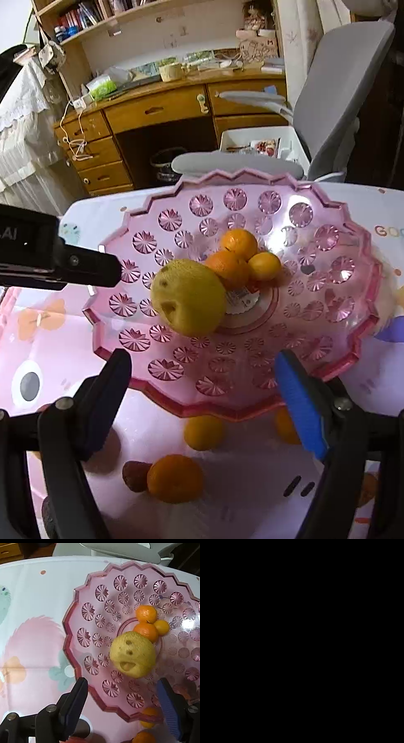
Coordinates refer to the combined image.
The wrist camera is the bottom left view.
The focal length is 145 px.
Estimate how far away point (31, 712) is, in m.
0.198
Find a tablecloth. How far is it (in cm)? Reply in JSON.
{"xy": [28, 603], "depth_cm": 23.8}
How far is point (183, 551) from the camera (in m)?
0.656
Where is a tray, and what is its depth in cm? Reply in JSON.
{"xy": [98, 598], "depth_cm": 23.2}
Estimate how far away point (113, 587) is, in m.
0.245
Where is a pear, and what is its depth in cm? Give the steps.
Position in the image: (132, 657)
Endpoints: (112, 642), (153, 666)
Span in the image = √((153 - 112)² + (666 - 642)²) = 48 px
True span ≈ 7.0 cm
Depth = focal length × true span / span in the image = 145 × 7.0 / 48 = 21.1 cm
